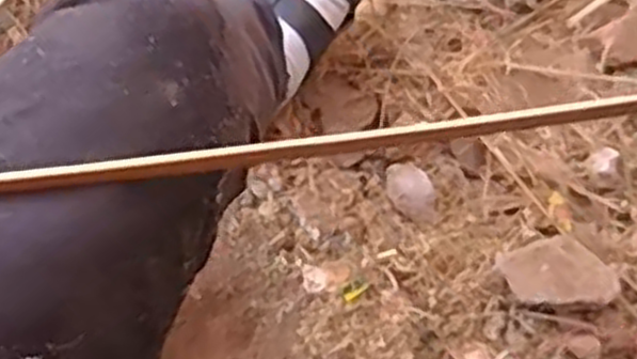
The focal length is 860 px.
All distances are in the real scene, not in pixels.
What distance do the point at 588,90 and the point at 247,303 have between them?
16.24 inches

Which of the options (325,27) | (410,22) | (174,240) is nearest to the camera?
(174,240)

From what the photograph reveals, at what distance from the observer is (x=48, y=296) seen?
0.39 m

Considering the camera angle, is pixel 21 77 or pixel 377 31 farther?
pixel 377 31

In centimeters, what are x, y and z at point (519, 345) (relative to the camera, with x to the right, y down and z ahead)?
(19.2, 15.9, 82.7)

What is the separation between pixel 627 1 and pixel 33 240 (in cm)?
77.8

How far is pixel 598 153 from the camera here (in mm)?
891

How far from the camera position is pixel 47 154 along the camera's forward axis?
1.290 ft

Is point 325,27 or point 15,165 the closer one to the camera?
point 15,165

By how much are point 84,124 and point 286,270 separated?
1.533ft

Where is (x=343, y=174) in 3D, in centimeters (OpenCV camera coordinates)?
(2.5, -0.5, 87.0)

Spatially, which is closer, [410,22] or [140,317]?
[140,317]

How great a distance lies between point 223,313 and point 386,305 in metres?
0.16

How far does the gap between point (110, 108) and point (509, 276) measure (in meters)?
0.51

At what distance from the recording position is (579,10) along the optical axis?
3.144ft

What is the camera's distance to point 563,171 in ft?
2.90

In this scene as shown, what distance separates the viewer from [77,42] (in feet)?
1.35

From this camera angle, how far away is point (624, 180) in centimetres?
88.4

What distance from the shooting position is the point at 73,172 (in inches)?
15.45

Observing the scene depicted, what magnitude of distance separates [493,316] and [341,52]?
30.4 cm

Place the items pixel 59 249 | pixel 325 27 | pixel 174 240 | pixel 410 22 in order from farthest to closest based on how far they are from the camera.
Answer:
pixel 410 22 > pixel 325 27 > pixel 174 240 > pixel 59 249

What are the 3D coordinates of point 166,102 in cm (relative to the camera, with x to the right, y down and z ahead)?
(-7.3, -3.7, 41.2)

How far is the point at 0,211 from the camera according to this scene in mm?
390
